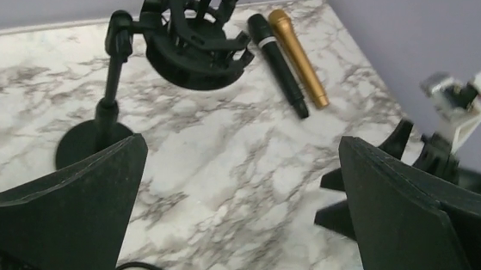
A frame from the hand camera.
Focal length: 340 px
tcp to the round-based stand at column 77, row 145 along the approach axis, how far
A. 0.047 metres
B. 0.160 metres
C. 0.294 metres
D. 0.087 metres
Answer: B
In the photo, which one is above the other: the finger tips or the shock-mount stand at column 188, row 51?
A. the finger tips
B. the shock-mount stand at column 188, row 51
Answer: B
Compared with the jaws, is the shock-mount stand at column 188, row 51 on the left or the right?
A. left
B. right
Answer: A
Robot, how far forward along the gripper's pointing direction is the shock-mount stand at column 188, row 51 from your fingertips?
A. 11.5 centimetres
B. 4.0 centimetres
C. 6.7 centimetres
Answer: A
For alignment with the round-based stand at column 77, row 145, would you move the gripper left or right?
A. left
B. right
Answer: A
